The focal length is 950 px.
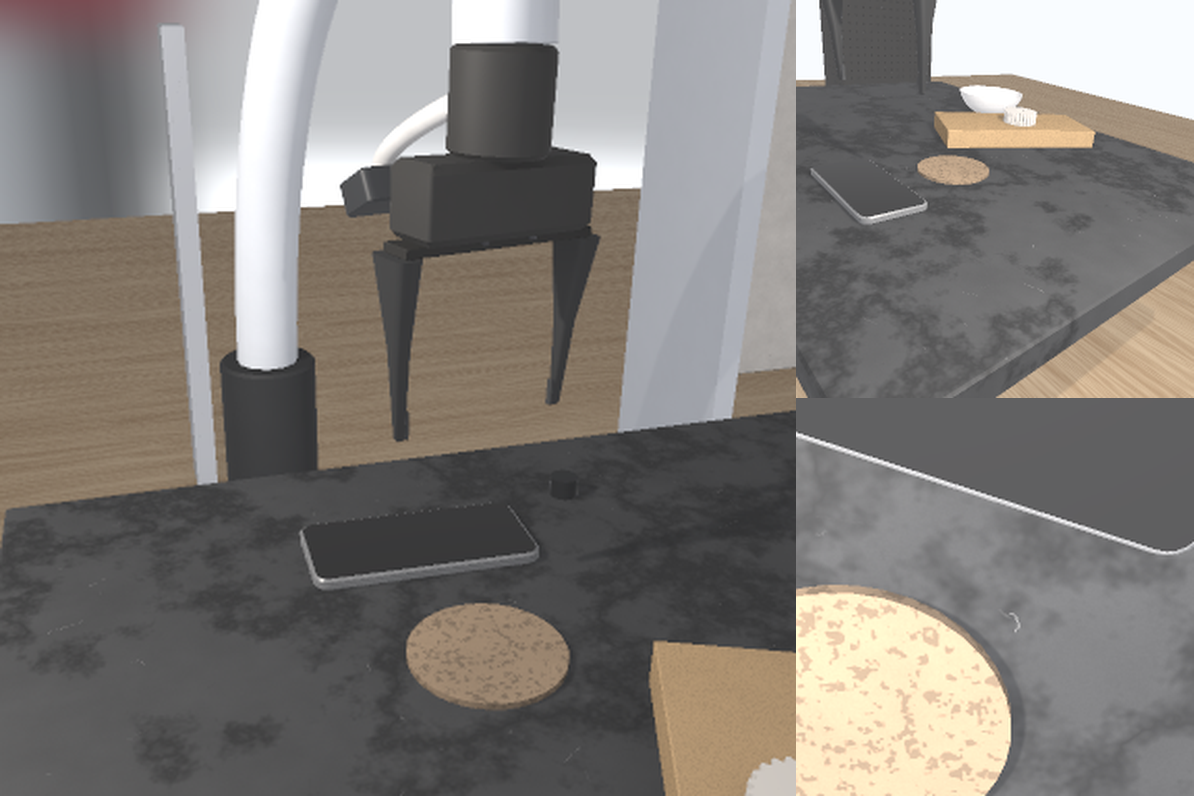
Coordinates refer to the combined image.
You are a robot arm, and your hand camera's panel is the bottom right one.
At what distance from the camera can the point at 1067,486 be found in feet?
0.750

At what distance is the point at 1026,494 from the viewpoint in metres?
0.230

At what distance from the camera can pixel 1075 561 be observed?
0.250 metres

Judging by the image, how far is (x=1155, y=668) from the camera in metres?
0.268

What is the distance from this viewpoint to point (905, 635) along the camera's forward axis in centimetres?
26.1

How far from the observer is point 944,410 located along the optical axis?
21.9 cm

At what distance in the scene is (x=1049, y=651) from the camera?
0.266 metres

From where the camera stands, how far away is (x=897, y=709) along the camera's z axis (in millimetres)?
275
